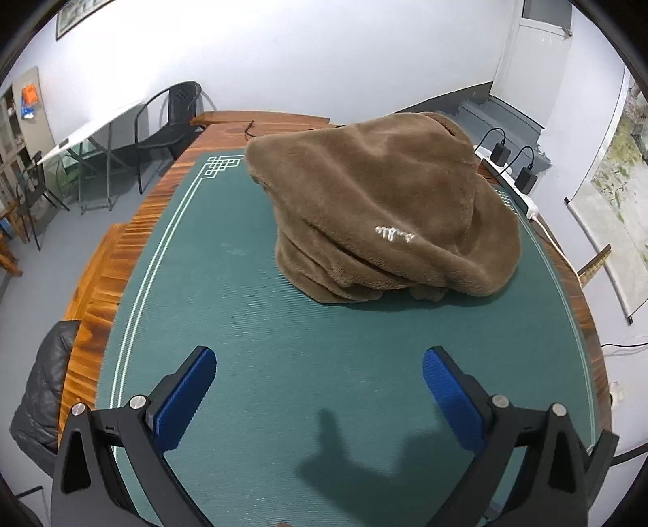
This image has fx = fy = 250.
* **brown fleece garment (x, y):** 385,211
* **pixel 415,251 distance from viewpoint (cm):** 23.5
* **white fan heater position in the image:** Not visible
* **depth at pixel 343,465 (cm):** 16.6
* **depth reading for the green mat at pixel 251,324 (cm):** 24.8
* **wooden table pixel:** 118,268
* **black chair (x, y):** 174,118
